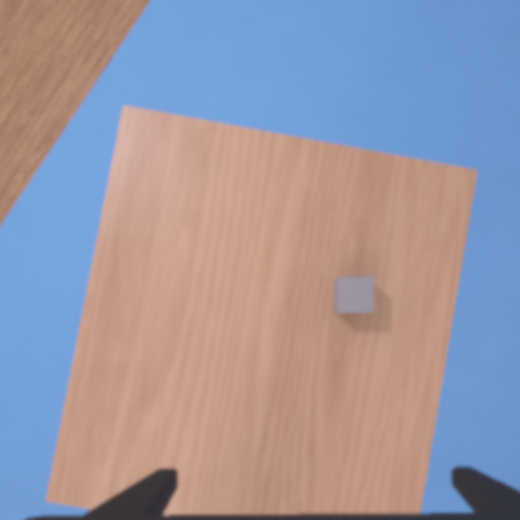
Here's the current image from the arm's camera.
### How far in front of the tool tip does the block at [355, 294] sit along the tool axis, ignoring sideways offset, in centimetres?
Approx. 29.9 centimetres.

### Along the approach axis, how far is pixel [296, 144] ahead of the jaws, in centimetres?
Approx. 34.4 centimetres.

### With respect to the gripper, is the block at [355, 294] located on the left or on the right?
Right.

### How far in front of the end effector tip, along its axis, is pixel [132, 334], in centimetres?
Approx. 33.5 centimetres.

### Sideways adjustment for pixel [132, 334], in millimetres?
178 millimetres left.

